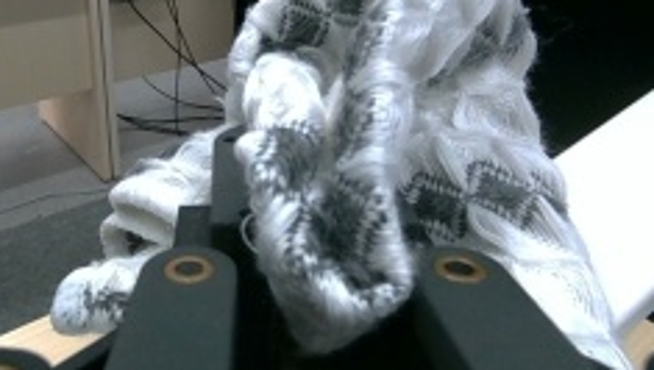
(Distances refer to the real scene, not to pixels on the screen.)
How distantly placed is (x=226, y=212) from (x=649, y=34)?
3.913 ft

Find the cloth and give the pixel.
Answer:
(374, 143)

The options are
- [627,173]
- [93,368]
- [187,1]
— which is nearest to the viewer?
[93,368]

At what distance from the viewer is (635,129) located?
0.168 m

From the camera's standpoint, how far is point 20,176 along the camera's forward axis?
6.036ft

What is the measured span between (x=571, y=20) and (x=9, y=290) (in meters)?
1.382

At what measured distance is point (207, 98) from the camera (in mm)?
2378

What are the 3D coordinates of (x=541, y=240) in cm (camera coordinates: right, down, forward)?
(3.2, 0.8, 9.7)

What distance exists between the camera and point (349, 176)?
79 mm

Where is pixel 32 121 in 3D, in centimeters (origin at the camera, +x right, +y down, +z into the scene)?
(-112.6, -24.0, 216.3)

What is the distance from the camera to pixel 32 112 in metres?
2.204

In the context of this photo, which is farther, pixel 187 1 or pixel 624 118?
pixel 187 1

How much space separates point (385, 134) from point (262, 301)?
0.092 ft

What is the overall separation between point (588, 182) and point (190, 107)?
7.420 ft

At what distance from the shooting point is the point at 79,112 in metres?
1.864

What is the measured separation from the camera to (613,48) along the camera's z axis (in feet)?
3.768

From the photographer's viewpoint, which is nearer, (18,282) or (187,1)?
(18,282)

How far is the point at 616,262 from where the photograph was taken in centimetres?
11.2
